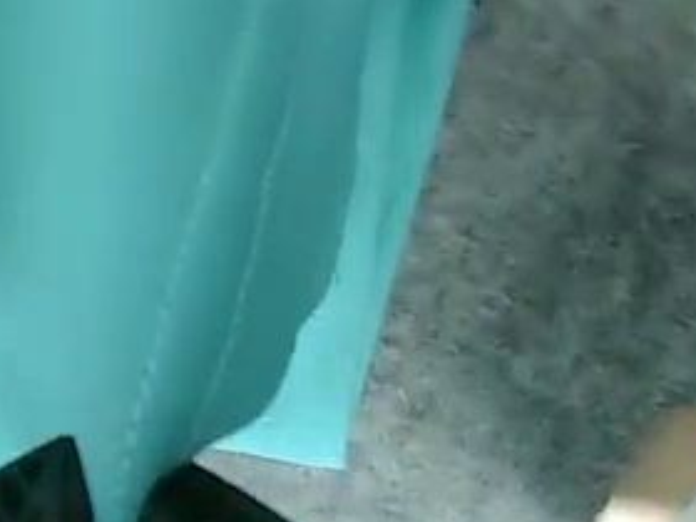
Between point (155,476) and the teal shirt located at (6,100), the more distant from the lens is the teal shirt located at (6,100).
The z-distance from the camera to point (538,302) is 212 millimeters.
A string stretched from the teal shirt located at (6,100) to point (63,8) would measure 19 millimeters.
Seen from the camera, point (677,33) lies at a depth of 199 millimeters.
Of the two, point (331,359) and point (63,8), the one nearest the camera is point (63,8).
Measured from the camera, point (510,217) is 208 millimeters away.
